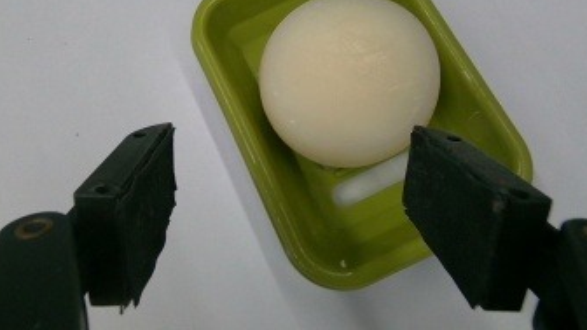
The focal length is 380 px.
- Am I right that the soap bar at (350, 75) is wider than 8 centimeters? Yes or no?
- no
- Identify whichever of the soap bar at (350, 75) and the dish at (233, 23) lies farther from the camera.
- the dish
